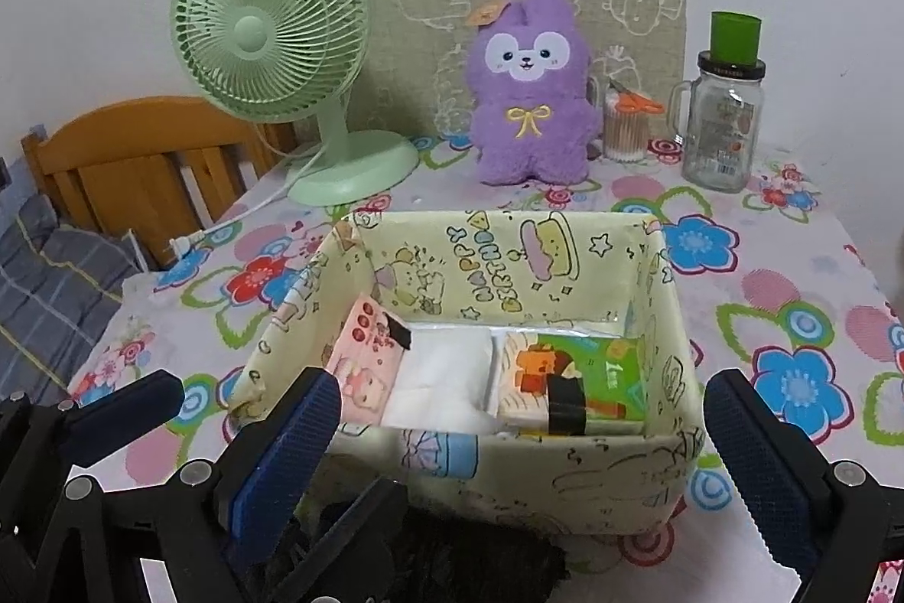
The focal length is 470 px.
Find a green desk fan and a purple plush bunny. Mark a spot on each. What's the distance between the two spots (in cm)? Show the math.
Green desk fan: at (271, 24), depth ≈ 34.1 cm
Purple plush bunny: at (534, 124), depth ≈ 47.2 cm
Difference in the image plane ≈ 24.4 cm
Depth difference = 47.2 - 34.1 = 13.1 cm
Total distance = sqrt(difference in the image plane^2 + depth difference^2) = sqrt(24.4^2 + 13.1^2) = 27.7 cm
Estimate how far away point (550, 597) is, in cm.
18.0
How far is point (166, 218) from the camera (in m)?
0.754
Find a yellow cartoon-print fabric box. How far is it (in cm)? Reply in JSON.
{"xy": [492, 268], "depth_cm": 29.1}
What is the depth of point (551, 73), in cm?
46.9
